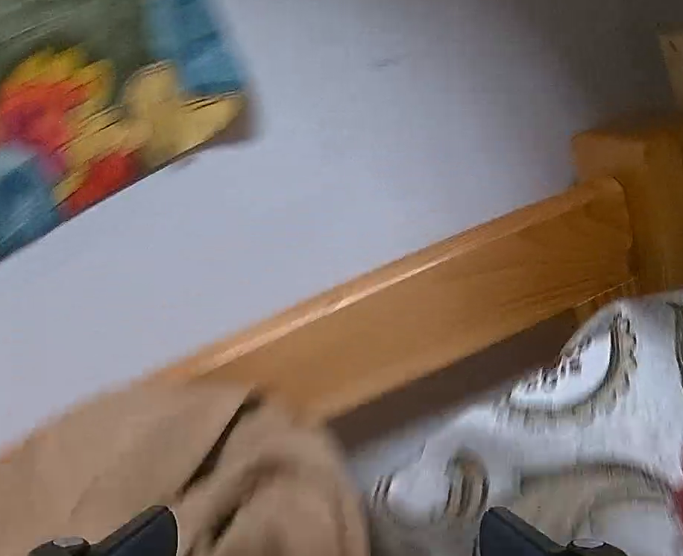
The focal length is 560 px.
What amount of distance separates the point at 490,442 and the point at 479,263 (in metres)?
0.08

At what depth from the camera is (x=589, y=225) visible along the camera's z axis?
0.786ft

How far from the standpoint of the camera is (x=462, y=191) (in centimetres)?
30.4

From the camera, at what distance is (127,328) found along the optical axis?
30.4cm

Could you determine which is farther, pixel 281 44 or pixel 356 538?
pixel 281 44

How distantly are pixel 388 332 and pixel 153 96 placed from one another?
0.577ft

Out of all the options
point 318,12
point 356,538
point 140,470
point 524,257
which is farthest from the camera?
point 318,12

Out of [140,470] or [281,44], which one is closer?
[140,470]

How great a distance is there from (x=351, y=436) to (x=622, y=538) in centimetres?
15.1

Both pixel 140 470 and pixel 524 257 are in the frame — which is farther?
pixel 524 257

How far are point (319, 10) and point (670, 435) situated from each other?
0.26 metres

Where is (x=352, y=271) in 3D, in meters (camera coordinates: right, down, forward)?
(0.006, -0.004, 0.309)

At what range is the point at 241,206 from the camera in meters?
0.30

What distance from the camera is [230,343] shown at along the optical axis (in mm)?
248

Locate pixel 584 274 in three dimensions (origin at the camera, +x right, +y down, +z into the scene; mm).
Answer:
(113, -5, 242)

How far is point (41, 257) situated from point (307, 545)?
0.23 m

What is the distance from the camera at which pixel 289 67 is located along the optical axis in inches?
11.06

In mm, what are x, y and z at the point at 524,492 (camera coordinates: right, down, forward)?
(62, 69, 167)

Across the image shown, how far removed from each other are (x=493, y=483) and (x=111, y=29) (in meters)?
0.29

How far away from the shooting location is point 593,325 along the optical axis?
0.20m

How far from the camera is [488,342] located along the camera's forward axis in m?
0.25

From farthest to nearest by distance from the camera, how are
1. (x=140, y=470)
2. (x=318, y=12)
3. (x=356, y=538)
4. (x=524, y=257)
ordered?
(x=318, y=12) > (x=524, y=257) > (x=140, y=470) > (x=356, y=538)

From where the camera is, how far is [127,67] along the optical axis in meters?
0.27
